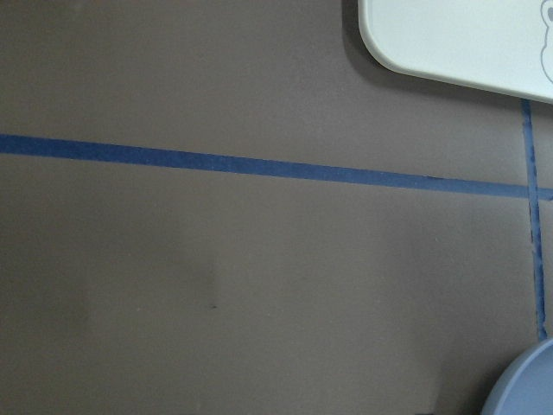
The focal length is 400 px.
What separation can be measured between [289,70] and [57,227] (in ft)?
0.536

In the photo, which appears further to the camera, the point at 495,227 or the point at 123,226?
the point at 495,227

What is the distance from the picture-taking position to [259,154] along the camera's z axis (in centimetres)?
24.5

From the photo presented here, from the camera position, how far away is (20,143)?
20.2cm

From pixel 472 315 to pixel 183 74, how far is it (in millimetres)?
254

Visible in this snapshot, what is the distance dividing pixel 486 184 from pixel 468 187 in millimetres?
18

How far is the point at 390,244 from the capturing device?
0.270m

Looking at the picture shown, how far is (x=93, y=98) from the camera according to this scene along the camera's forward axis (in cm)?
21.6

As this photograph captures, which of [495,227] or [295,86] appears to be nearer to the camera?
[295,86]

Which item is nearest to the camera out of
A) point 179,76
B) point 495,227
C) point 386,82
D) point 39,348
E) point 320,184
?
point 39,348

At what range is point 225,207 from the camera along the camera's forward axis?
23.4cm

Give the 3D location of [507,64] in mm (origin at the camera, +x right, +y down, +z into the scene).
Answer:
(180, -113, 312)

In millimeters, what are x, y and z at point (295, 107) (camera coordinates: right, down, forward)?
(12, -65, 256)

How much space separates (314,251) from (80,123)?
0.495 feet

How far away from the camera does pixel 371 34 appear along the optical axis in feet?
0.883

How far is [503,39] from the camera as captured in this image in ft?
1.033

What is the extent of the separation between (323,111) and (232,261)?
0.114 meters

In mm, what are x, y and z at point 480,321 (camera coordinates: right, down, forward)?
(147, 80, 290)

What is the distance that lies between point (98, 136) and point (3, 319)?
10.1 centimetres

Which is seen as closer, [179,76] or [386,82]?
[179,76]

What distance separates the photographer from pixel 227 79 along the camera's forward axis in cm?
24.2

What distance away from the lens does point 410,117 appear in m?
0.286

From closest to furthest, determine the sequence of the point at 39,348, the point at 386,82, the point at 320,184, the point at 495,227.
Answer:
the point at 39,348
the point at 320,184
the point at 386,82
the point at 495,227
